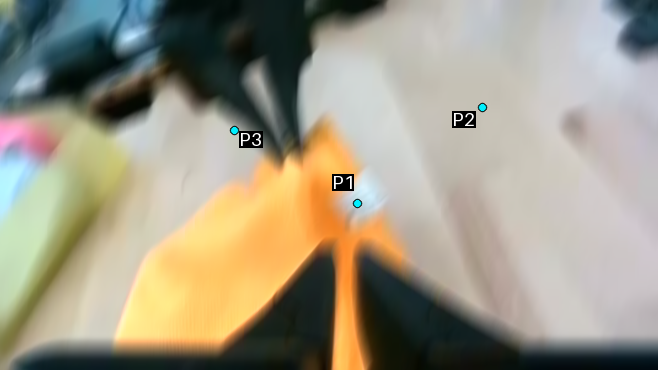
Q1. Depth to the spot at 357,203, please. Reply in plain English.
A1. The z-distance from the camera to the spot at 357,203 is 17.1 centimetres.

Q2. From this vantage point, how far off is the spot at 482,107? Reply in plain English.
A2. The spot at 482,107 sits 30.9 centimetres from the camera.

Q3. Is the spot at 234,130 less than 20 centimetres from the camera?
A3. Nope

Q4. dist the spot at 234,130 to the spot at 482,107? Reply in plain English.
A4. Straight-line distance, the spot at 234,130 to the spot at 482,107: 21.9 centimetres.

